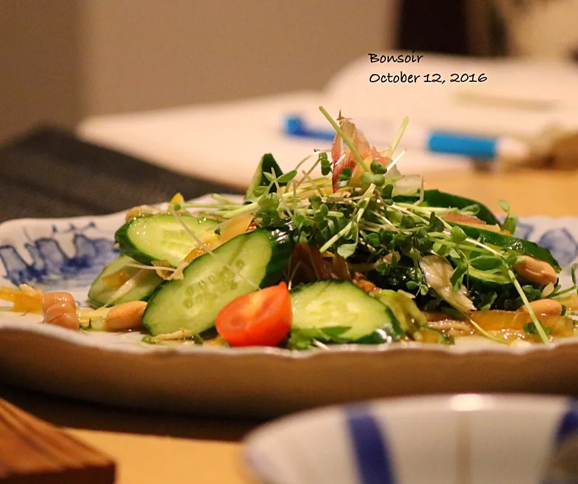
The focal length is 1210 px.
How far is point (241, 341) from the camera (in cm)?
36.6
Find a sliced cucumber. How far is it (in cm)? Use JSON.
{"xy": [218, 281], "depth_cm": 39.3}
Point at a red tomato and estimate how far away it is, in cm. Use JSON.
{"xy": [257, 318], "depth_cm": 36.4}
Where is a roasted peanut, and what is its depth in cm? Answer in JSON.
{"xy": [536, 270], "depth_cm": 41.1}
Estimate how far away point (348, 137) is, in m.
0.43
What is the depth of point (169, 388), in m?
0.35
